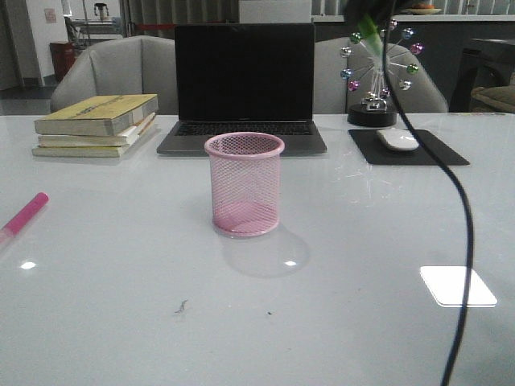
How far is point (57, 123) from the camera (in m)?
0.69
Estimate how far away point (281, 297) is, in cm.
35.6
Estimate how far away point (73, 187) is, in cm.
57.8
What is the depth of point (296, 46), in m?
0.85
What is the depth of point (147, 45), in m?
1.25
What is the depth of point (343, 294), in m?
0.36
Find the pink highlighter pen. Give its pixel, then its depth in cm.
(41, 199), 50.8 cm
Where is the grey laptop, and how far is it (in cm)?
(249, 76), 86.5 cm
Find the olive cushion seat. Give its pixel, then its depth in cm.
(502, 98), 155.3 cm
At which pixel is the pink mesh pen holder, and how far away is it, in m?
(245, 164), 0.415 m
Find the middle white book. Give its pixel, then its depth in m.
(122, 139), 0.697 m
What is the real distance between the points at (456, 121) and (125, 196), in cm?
73.9
